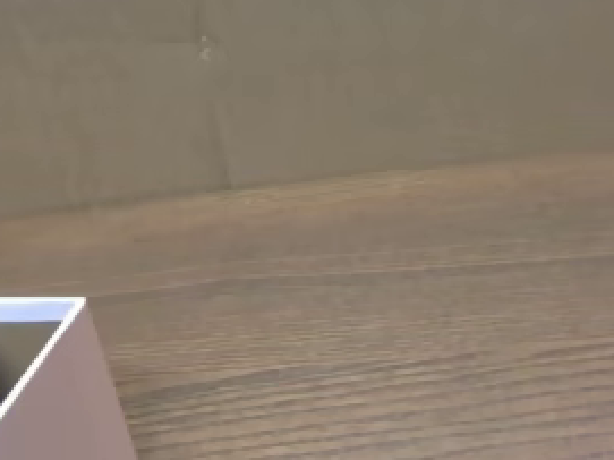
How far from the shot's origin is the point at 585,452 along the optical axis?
0.334 m

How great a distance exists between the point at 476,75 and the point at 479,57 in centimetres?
1.5

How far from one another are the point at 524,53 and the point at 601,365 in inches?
11.36

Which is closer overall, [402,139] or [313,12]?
[313,12]

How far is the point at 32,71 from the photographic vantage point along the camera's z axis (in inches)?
23.48

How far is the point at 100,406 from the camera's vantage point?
0.312 metres

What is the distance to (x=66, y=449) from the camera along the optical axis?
0.933 ft

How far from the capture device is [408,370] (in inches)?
15.65

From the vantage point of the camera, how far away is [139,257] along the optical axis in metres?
0.553

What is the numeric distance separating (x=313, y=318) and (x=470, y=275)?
0.105 metres

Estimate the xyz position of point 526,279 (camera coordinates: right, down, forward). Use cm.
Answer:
(13.5, 3.0, 46.0)

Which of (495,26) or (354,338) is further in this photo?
(495,26)

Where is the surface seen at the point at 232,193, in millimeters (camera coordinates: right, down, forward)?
(-65, -32, 633)

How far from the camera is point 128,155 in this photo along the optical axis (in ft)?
2.069

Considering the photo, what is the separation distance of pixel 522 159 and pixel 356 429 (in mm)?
331

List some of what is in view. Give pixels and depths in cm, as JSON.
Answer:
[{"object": "box", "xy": [41, 454], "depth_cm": 26.8}]

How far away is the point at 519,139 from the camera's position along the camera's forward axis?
24.24 inches

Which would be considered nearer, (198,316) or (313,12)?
(198,316)
